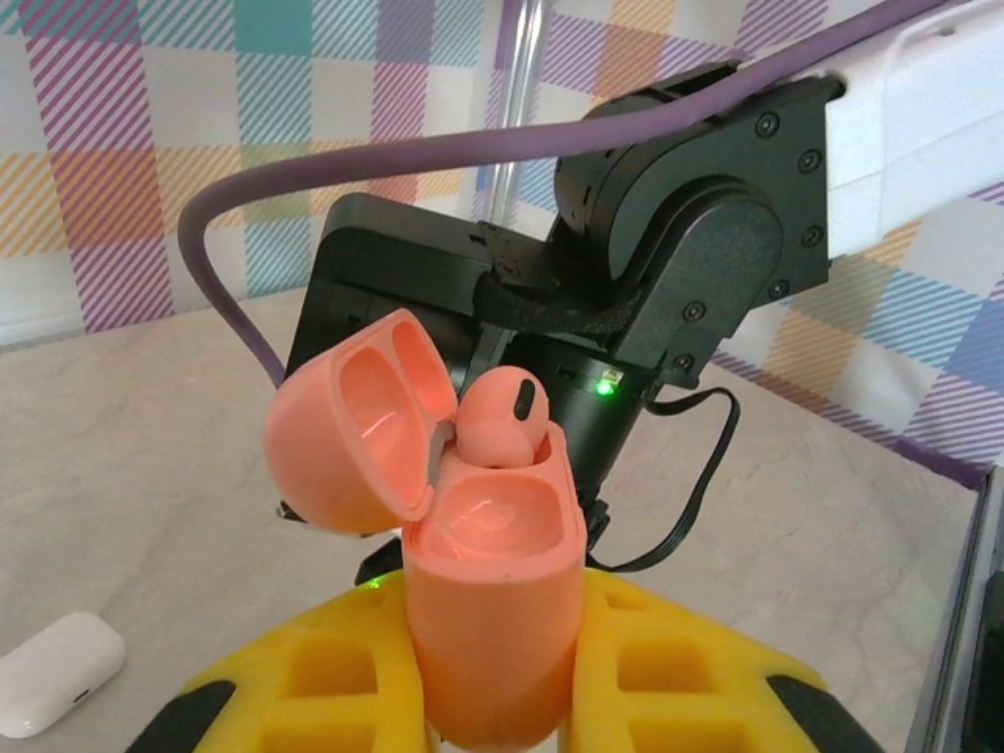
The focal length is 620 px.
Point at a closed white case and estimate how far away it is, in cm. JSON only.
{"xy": [55, 672], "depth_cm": 30.2}
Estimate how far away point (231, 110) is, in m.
0.62
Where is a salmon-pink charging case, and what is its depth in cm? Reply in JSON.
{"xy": [490, 626], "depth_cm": 6.4}
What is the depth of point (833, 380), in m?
0.75
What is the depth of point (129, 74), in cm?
54.2
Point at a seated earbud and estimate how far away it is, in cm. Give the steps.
Pixel: (505, 421)
Edges: (457, 416), (548, 416)
Span in pixels = 548 − 457 = 91 px
True span ≈ 1.3 cm
Depth = focal length × true span ÷ span in pixels = 620 × 1.3 ÷ 91 = 8.9 cm
